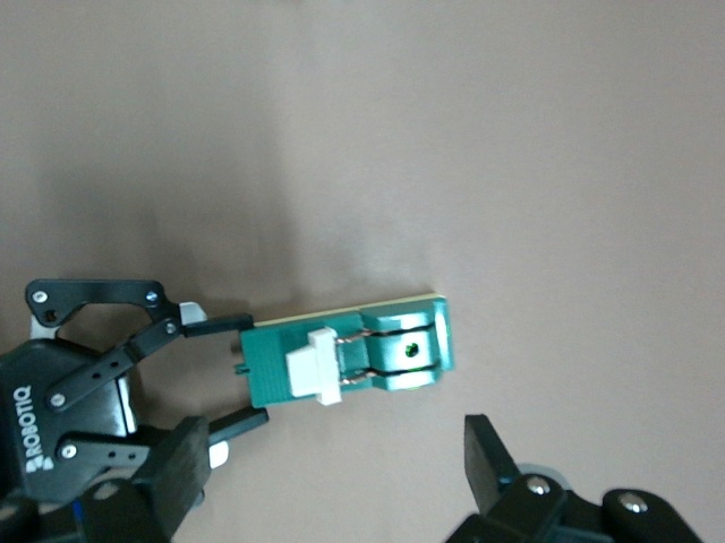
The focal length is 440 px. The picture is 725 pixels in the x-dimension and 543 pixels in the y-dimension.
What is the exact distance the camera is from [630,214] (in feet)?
0.976

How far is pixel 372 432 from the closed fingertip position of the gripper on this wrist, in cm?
12.8

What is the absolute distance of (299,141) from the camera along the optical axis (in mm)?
269

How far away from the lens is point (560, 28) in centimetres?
28.6

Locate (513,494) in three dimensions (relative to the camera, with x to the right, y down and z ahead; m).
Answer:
(0.034, 0.052, 0.101)

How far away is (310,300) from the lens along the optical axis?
0.900 feet

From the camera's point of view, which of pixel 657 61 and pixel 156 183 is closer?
pixel 156 183

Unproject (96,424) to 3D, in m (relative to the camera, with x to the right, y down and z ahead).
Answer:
(-0.135, 0.076, 0.218)

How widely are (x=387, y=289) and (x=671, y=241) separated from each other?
0.202m

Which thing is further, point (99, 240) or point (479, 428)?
point (99, 240)

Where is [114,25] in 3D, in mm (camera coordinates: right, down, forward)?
(-147, -145, 254)

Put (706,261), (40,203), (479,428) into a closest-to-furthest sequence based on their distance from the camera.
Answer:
(479,428) → (40,203) → (706,261)

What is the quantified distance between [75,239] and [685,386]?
415mm

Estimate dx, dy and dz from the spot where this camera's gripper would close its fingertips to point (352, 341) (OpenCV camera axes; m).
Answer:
(0.004, -0.022, 0.083)

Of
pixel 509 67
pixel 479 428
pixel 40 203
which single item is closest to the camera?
pixel 479 428

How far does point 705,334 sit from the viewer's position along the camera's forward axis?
12.16 inches

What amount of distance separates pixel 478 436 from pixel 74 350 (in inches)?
7.83

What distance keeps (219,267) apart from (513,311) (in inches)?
7.53

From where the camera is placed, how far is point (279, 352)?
24.4 centimetres

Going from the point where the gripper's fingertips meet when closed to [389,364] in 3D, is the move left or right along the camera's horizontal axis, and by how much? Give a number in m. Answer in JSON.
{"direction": "right", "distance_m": 0.023}

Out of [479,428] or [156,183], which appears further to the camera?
[156,183]

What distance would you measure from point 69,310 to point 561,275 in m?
0.288

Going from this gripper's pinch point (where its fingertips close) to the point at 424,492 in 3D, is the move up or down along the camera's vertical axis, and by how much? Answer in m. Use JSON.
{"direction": "down", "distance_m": 0.087}

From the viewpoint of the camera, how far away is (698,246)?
1.000 feet

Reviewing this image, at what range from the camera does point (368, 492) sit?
28.6 cm

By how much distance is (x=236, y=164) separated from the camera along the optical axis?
0.871 ft

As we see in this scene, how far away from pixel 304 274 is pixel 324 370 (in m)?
0.071
